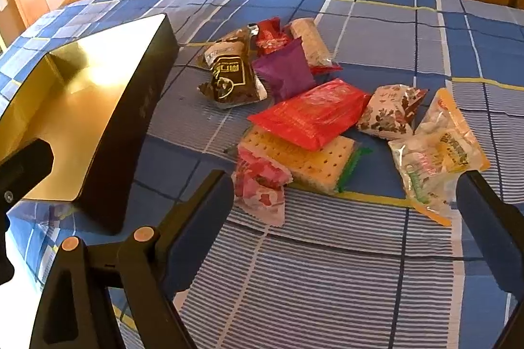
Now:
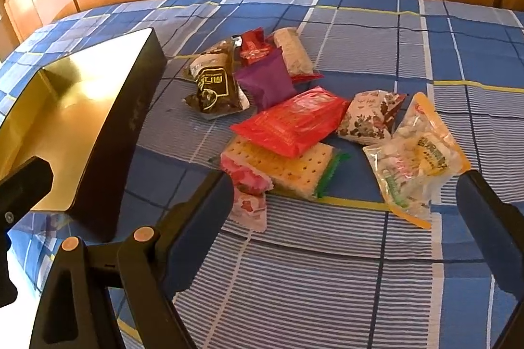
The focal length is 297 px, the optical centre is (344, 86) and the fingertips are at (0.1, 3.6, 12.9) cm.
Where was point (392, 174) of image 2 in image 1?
[415, 170]
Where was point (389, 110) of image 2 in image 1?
[409, 105]
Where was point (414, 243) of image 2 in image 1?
[434, 241]
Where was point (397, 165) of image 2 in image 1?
[421, 160]
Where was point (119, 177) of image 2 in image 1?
[127, 167]
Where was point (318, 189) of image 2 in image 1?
[339, 183]
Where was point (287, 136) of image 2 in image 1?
[308, 128]
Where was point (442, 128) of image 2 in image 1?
[463, 125]
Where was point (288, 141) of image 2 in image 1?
[310, 133]
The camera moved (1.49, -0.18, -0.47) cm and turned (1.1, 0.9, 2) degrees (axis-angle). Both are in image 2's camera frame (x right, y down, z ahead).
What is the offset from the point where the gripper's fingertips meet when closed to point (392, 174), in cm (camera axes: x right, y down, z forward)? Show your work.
In image 1: (415, 170)
Lens distortion: too large to triangulate
Estimated depth ≈ 19.9 cm
Right of the camera ≈ 3.3 cm
Down from the camera ≈ 6.2 cm
From the fingertips = (right, down, depth) − fingertips = (3.3, 6.2, 19.9) − (0.1, 3.6, 12.9) = (3.2, 2.6, 7.0) cm
Would closing now pinch that exact spot? no
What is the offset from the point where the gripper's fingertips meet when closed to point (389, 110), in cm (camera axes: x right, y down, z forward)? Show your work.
In image 1: (409, 105)
Lens distortion: too large to triangulate
Estimated depth ≈ 26.8 cm
Right of the camera = (x − centre x) × depth ÷ focal length = (389 − 344) × 26.8 ÷ 297 = 4.1 cm
Down from the camera = (y − centre y) × depth ÷ focal length = (110 − 86) × 26.8 ÷ 297 = 2.2 cm
From the fingertips = (right, down, depth) − fingertips = (4.1, 2.2, 26.8) − (0.1, 3.6, 12.9) = (4.0, -1.4, 13.9) cm
Would closing now pinch that exact spot? no
